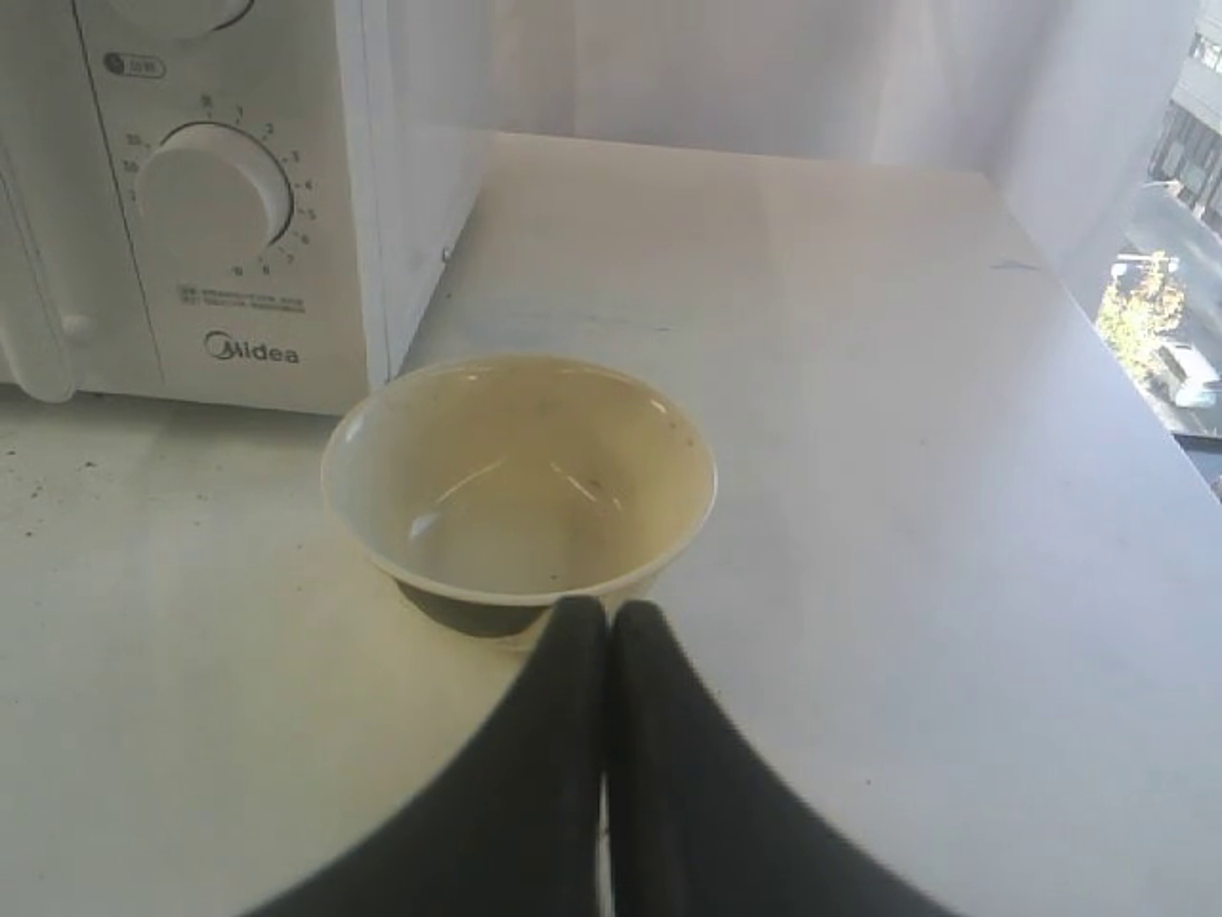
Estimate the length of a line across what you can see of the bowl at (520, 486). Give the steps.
Physical span ≈ 12.2 cm
Opposite edges: (352, 531), (702, 437)
Span in the image = sqrt((702 - 352)^2 + (531 - 437)^2) = 362 px
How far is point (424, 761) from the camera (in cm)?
28.4
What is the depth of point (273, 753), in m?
0.282
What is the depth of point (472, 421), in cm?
36.8
